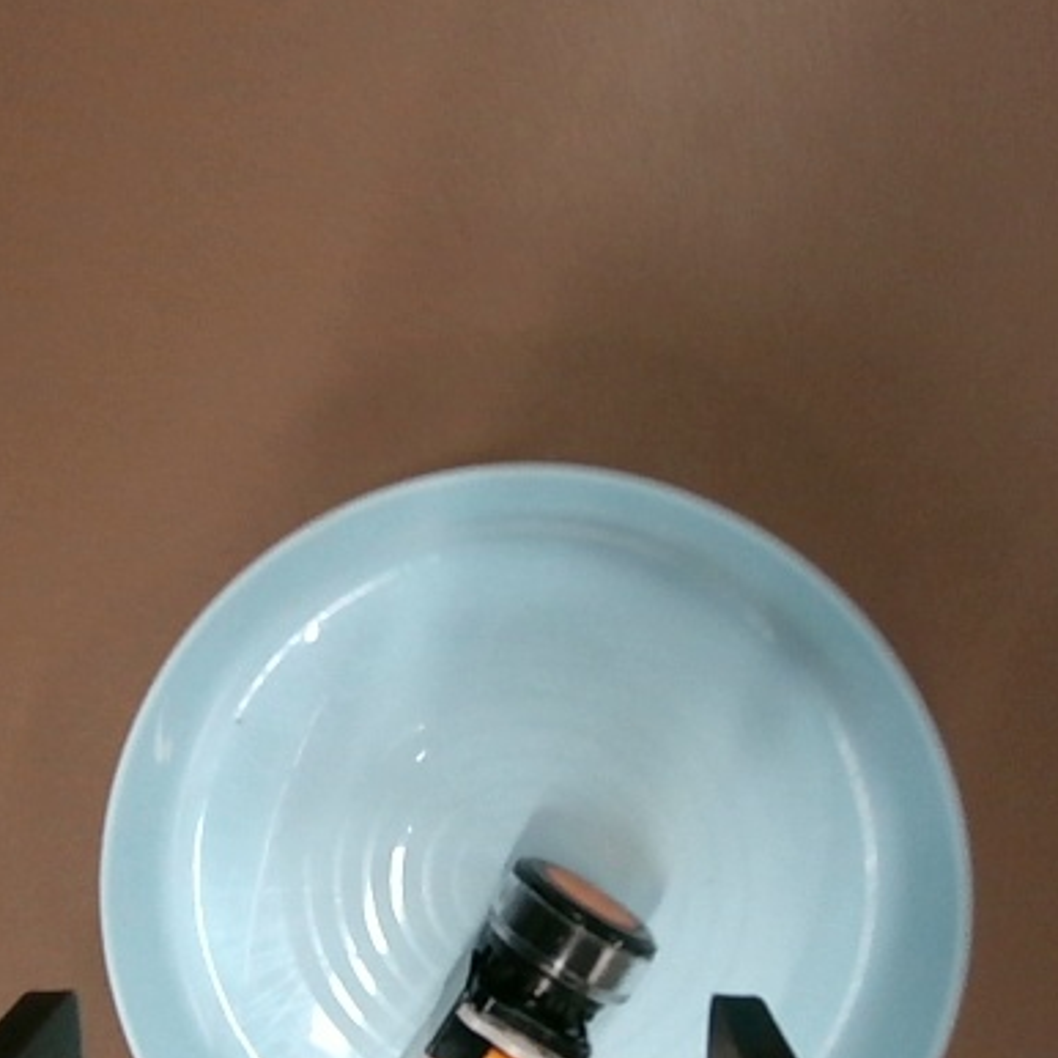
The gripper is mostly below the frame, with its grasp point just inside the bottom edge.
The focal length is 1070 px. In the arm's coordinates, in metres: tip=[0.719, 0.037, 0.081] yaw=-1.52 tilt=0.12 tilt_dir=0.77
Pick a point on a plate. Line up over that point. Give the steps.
Plate: pixel (404, 697)
Going straight down, the gripper lands at: (446, 927)
Offset right in the image ≈ -0.008 m
Offset up in the image ≈ 0.052 m
Image right, in the arm's axes = (cos(yaw), sin(yaw)) = (cos(-1.52), sin(-1.52)) = (0.051, -0.999)
Image up, in the arm's axes = (-sin(yaw), cos(yaw)) = (0.999, 0.051)
Move = offset right × image right + offset up × image up = -0.008 × (0.051, -0.999) + 0.052 × (0.999, 0.051) = (0.052, 0.011) m
New position = tip + move = (0.719, 0.037) + (0.052, 0.011) = (0.771, 0.048) m
Length of the move = √(0.052² + 0.011²) = 0.053 m
Lined up before moving (within 0.02 m)? 0.053 ≥ 0.02, so no
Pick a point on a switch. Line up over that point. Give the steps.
Switch: pixel (524, 1037)
Going straight down, the gripper lands at: (446, 927)
Offset right in the image ≈ 0.018 m
Offset up in the image ≈ -0.015 m
Image right, in the arm's axes = (cos(yaw), sin(yaw)) = (cos(-1.52), sin(-1.52)) = (0.051, -0.999)
Image up, in the arm's axes = (-sin(yaw), cos(yaw)) = (0.999, 0.051)
Move = offset right × image right + offset up × image up = 0.018 × (0.051, -0.999) + (-0.015) × (0.999, 0.051) = (-0.014, -0.019) m
New position = tip + move = (0.719, 0.037) + (-0.014, -0.019) = (0.705, 0.018) m
Length of the move = √((-0.014)² + (-0.019)²) = 0.024 m
Lined up before moving (within 0.02 m)? 0.024 ≥ 0.02, so no
